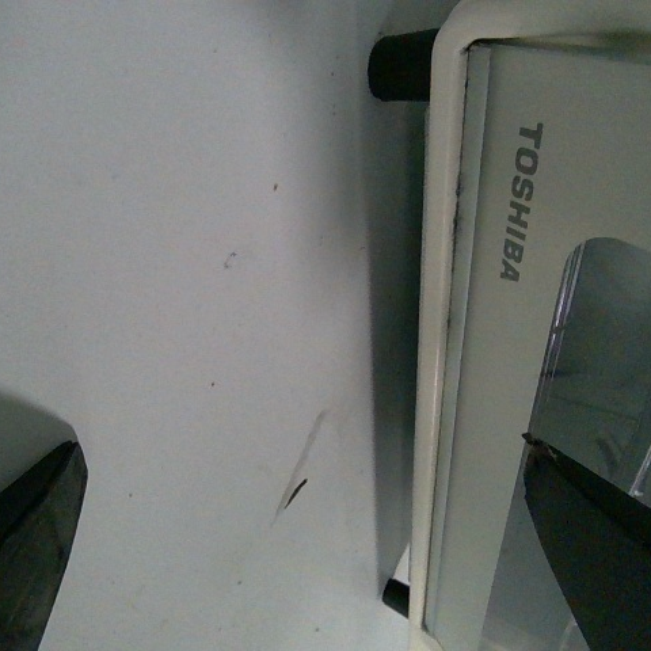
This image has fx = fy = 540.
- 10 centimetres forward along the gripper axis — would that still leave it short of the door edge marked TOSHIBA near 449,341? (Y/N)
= N
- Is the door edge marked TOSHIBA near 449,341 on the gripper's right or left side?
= right
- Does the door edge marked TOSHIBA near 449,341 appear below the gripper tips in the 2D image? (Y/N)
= N
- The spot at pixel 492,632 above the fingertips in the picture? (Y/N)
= N
